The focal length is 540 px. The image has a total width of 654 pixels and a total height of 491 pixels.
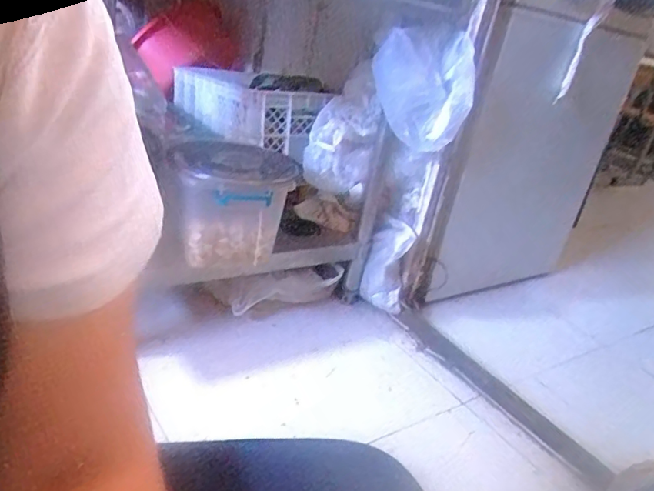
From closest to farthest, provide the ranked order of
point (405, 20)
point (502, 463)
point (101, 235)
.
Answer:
point (101, 235), point (502, 463), point (405, 20)

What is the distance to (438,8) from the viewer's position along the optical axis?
4.435ft

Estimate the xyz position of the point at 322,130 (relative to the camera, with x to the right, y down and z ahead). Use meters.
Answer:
(-0.011, -0.309, 1.459)

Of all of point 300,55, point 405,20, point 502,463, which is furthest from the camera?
point 300,55

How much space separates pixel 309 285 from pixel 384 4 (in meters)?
0.787

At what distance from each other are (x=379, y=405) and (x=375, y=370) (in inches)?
3.73

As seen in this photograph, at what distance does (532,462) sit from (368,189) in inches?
30.30

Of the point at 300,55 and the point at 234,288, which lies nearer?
the point at 234,288

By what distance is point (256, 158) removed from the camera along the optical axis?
1446mm

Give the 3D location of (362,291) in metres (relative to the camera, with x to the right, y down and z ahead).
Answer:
(0.097, 0.127, 1.505)

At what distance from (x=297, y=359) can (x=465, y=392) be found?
435mm

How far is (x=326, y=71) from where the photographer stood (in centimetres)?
167.9

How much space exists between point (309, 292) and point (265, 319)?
0.475 ft

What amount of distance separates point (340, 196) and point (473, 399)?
633 millimetres

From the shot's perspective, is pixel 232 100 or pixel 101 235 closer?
pixel 101 235

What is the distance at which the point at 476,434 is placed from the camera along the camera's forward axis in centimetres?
114.1

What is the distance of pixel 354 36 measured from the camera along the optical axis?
1.571 metres

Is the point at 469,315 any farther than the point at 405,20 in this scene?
Yes

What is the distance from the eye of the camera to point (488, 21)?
1.363 m

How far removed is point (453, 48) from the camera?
4.645 ft

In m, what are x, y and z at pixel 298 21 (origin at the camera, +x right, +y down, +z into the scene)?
(-0.100, -0.775, 1.882)

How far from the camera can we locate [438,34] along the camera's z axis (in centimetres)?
138.8

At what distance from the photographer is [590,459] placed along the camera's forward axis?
107.9 centimetres
